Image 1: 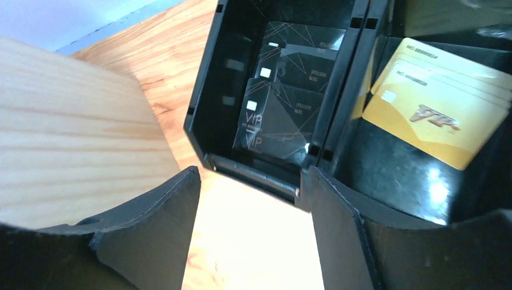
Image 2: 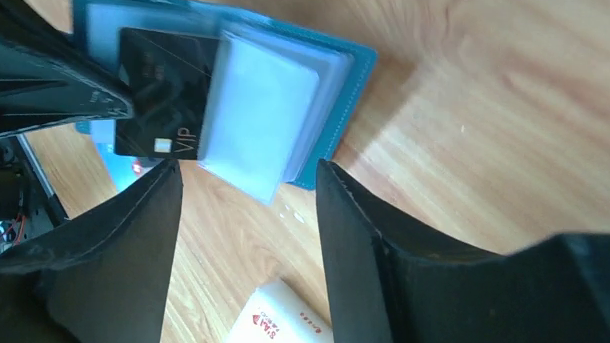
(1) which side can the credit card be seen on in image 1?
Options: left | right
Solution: right
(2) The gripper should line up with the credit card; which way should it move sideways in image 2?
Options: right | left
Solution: left
